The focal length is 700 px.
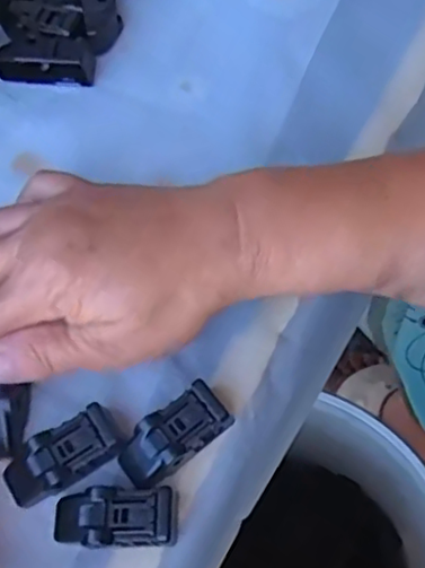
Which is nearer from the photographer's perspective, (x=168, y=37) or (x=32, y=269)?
(x=32, y=269)

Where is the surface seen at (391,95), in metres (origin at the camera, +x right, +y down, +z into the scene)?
(0.096, -0.101, 0.368)

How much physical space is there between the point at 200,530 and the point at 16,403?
9.6cm

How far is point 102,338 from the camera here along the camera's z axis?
0.935 feet

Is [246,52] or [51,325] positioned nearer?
[51,325]

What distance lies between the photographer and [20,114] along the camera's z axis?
1.272ft

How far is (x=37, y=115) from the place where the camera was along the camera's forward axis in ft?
1.270

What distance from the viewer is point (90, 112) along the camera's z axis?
0.385 meters

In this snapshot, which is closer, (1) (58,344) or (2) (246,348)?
(1) (58,344)

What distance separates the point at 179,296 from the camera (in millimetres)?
282

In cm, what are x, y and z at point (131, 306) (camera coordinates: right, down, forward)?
(-3.1, 0.9, 27.6)

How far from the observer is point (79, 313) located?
283mm

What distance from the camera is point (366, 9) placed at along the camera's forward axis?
0.389m

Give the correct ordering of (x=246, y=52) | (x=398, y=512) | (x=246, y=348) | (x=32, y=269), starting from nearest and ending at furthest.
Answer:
(x=32, y=269) → (x=246, y=348) → (x=246, y=52) → (x=398, y=512)

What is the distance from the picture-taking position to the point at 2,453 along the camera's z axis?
314mm

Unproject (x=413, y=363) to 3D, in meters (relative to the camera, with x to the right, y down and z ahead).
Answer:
(0.122, 0.048, 0.416)

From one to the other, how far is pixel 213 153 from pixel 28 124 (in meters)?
0.102

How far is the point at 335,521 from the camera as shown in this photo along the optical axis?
64.7 cm

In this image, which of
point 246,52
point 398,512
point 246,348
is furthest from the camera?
point 398,512

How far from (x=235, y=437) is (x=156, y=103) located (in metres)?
0.186

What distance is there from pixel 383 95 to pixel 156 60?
128mm

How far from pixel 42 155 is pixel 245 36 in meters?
0.128

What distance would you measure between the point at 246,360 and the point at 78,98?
6.94 inches
